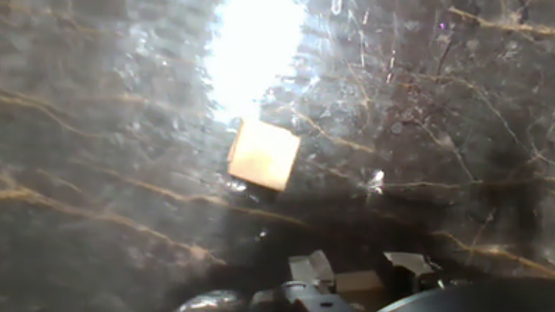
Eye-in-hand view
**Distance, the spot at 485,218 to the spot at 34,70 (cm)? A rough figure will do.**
21 cm

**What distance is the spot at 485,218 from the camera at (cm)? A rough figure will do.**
29 cm

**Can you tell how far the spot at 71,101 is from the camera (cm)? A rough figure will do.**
28 cm

